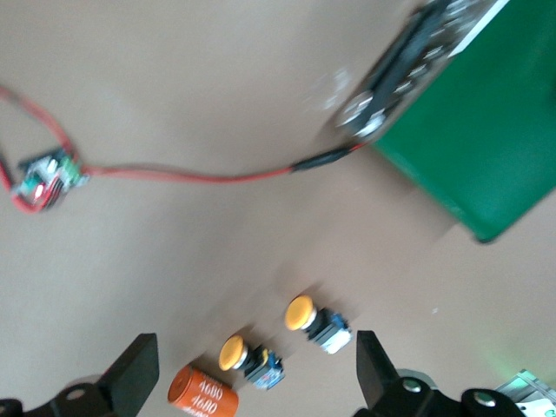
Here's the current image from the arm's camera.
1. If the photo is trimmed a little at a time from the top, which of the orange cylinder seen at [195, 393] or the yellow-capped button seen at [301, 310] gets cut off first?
the yellow-capped button
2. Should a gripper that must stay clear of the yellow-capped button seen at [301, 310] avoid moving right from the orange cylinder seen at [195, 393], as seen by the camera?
yes
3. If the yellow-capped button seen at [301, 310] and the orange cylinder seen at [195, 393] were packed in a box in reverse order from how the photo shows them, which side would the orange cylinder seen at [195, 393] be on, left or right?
right
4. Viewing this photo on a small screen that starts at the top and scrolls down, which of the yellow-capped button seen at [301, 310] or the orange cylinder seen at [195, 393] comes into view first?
the yellow-capped button
